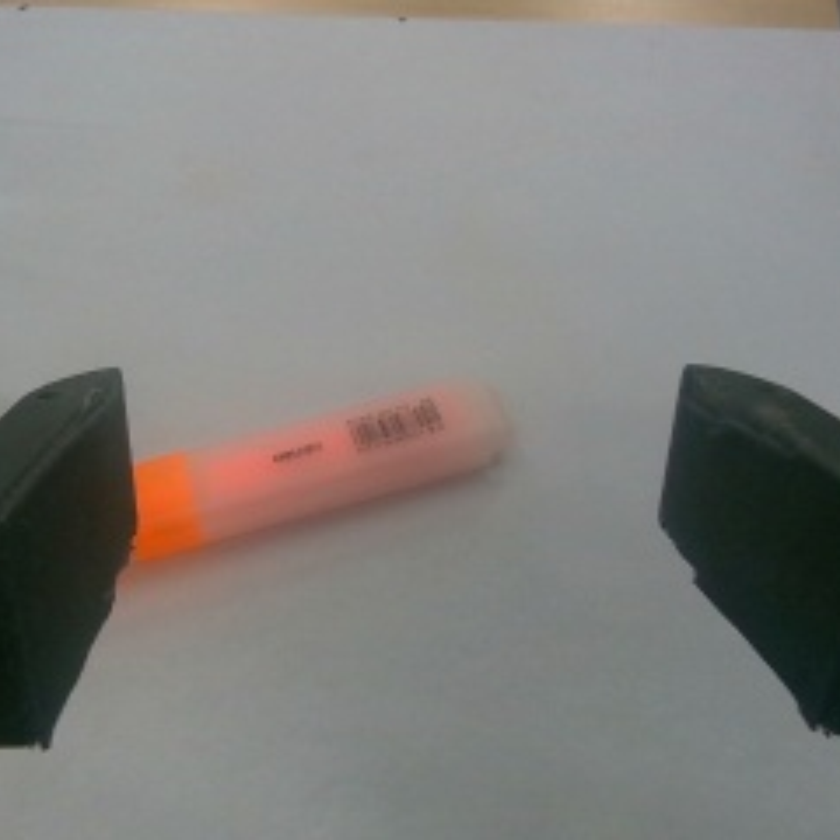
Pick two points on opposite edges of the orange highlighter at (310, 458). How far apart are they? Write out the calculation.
Real size ~ 2.3 cm
Edge pixels: (301, 423), (325, 511)
Apparent size = sqrt((325 - 301)**2 + (511 - 423)**2) = 91 px
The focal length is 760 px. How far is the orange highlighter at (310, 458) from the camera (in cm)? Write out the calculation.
Depth = focal length * real size / apparent size = 760 * 2.3 / 91 = 19.2 cm
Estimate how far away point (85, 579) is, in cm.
8.4
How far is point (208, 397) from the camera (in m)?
0.224
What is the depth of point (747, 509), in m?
0.085
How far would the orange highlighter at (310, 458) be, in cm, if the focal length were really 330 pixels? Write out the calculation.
Depth = focal length * real size / apparent size = 330 * 2.3 / 91 = 8.3 cm
